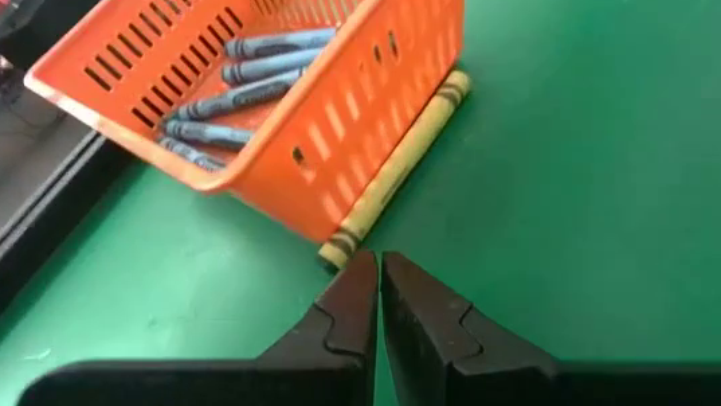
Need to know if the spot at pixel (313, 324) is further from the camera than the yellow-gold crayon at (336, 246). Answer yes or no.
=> No
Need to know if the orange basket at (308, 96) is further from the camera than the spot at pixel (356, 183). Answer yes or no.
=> No
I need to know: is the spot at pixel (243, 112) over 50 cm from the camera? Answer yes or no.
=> No
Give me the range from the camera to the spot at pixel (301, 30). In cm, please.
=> Around 20.3 cm
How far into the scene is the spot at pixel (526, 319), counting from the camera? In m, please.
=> Around 0.105 m
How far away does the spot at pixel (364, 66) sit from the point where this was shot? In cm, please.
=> Around 10.6 cm
